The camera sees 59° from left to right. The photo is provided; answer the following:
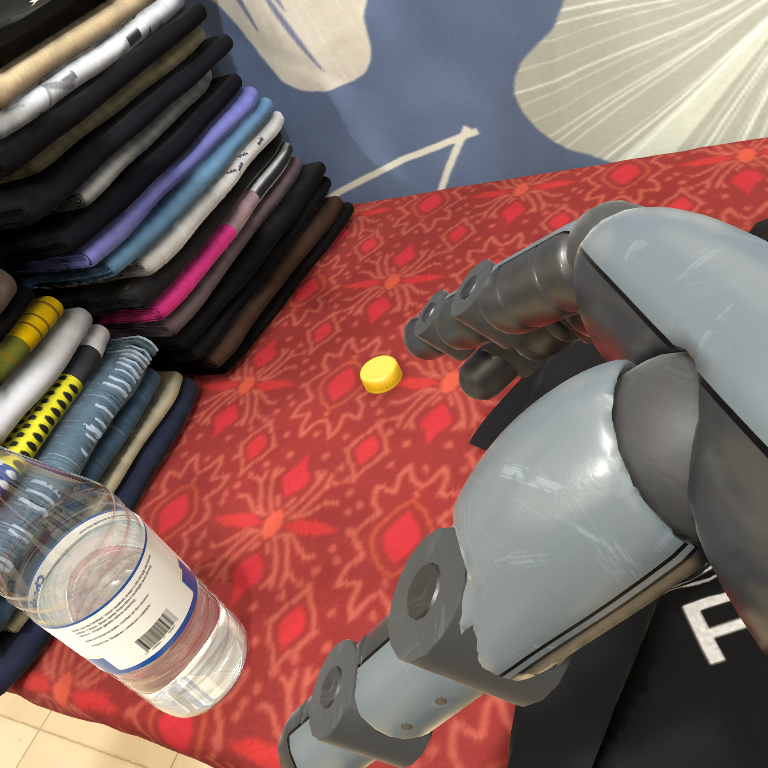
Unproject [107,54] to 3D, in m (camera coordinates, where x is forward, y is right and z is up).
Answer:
(0.531, -0.218, 0.260)

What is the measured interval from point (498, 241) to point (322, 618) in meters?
0.375

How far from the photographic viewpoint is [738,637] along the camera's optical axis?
0.997 ft

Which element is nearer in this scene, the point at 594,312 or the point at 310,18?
the point at 594,312

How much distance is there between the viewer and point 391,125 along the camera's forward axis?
75.5 cm

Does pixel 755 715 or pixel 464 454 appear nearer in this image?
pixel 755 715

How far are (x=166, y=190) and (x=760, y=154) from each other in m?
0.502

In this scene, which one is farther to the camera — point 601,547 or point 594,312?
point 594,312

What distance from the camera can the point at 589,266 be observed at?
114 millimetres

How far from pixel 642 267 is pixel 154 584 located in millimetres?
294

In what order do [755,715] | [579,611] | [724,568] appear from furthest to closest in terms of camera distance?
[755,715] → [579,611] → [724,568]

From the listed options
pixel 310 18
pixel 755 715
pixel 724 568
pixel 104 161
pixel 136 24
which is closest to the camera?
pixel 724 568

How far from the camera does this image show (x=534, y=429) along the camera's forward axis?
92 millimetres

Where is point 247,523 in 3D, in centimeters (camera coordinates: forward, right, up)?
(47.1, -9.5, -9.8)

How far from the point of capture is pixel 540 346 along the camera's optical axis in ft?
0.649

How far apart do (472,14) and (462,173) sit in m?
0.168

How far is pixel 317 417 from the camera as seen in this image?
527 millimetres

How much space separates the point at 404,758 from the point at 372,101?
723 millimetres

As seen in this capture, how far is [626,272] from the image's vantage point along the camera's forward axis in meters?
0.104

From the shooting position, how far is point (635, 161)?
0.632 m

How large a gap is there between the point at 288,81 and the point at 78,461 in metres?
0.493

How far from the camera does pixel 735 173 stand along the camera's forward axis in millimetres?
563

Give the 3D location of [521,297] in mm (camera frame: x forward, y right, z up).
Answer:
(152, 31, 19)
